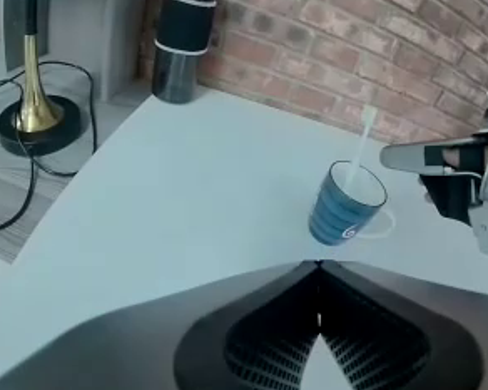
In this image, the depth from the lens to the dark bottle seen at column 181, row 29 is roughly 35.3 cm.
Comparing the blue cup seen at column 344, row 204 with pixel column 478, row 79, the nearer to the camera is the blue cup seen at column 344, row 204.
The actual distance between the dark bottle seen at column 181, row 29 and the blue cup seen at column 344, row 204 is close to 35.7 cm.
